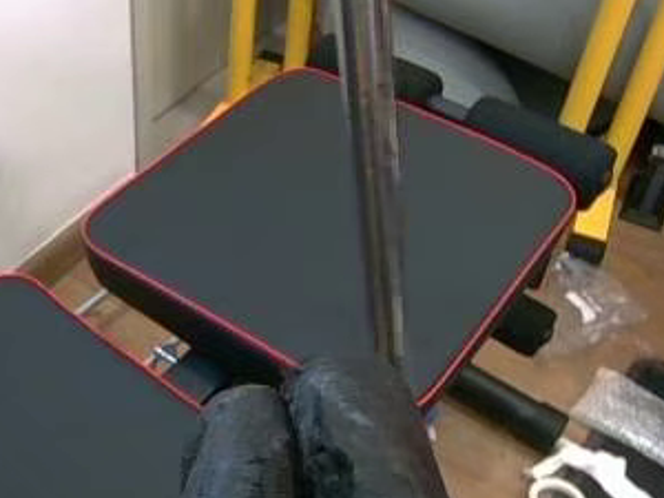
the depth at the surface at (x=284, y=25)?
137.8 cm, roughly.
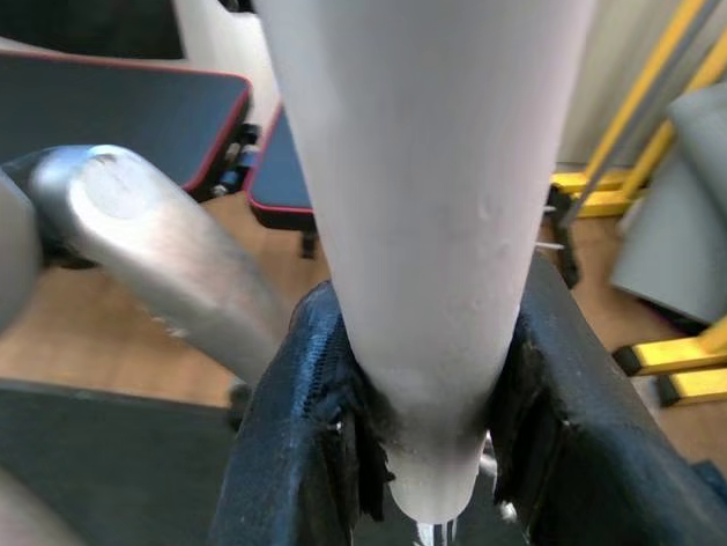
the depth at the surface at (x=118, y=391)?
85.1 cm, roughly.
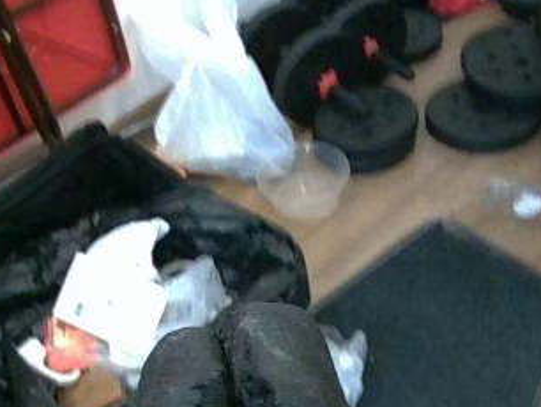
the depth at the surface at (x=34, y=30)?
111.6 cm, roughly.
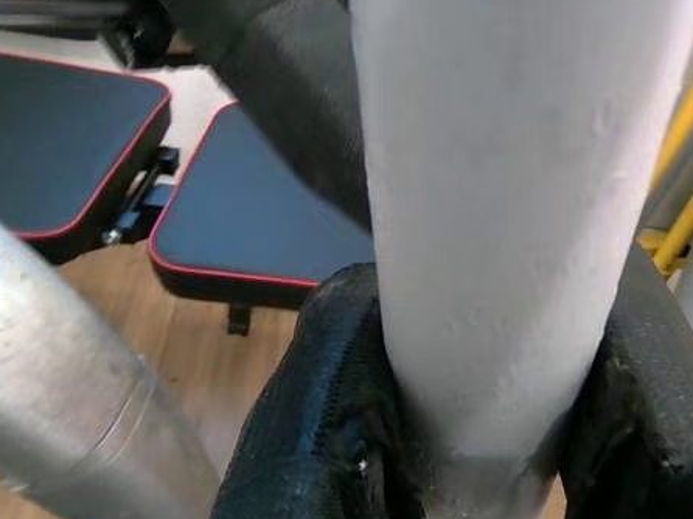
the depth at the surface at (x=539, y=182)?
5.1 cm, roughly.
